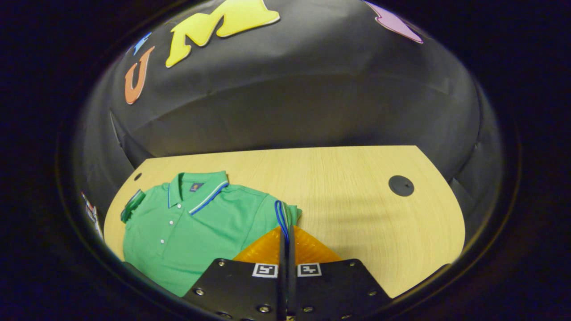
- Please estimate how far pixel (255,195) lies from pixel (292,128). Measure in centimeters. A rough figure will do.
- 18 centimeters
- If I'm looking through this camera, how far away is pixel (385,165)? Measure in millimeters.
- 237 millimeters
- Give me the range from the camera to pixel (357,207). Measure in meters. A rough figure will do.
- 0.18 meters
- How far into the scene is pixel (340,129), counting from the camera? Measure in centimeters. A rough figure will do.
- 29 centimeters
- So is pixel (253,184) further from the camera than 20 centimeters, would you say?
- Yes
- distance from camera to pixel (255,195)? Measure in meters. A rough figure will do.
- 0.23 meters
